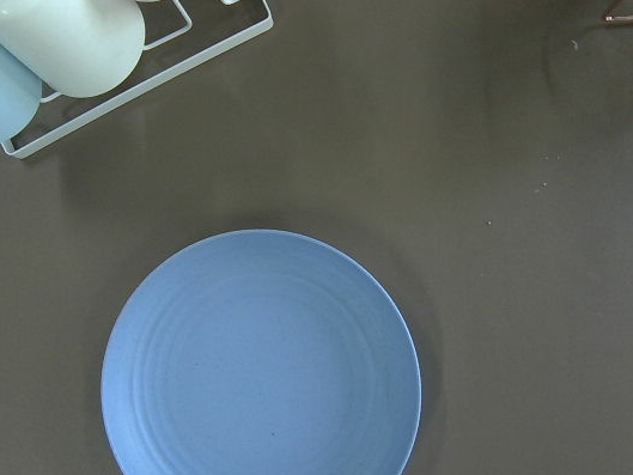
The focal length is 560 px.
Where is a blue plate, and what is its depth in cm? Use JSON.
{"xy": [262, 376], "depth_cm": 41.2}
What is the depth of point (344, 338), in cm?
40.8
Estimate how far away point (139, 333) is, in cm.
40.7
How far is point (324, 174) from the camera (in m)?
0.42
